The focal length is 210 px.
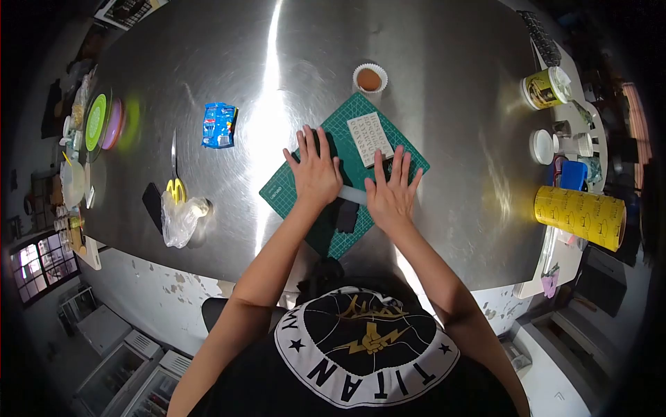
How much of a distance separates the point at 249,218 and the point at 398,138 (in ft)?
1.211

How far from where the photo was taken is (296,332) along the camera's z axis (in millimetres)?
201

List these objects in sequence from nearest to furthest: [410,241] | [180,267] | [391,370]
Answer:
[391,370] → [410,241] → [180,267]

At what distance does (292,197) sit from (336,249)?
143 mm

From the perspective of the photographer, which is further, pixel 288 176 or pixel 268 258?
pixel 288 176

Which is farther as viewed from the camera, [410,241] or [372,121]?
[372,121]

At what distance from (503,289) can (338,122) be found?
1.976 metres

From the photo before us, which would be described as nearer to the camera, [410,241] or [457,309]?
[457,309]

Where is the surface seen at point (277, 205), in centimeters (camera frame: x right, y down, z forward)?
(-11.7, -1.8, 44.1)

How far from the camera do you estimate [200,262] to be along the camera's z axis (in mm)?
476

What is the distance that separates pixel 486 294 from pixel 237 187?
1857mm

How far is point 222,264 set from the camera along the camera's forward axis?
479mm

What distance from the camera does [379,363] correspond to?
0.174 m

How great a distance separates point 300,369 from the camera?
0.153 meters

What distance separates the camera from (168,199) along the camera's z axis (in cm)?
37.3

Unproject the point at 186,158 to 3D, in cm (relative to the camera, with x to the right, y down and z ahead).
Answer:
(-37.4, -14.0, 43.4)

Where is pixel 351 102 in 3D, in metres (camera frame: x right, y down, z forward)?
(0.038, -0.226, 0.392)

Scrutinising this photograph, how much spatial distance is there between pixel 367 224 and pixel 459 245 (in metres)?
0.238

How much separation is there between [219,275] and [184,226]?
0.164 meters

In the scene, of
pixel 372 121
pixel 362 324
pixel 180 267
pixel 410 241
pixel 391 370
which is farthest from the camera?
pixel 180 267

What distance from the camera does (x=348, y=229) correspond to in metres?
0.442

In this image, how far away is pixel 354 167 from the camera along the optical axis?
420 mm

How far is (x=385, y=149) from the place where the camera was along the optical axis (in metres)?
0.391
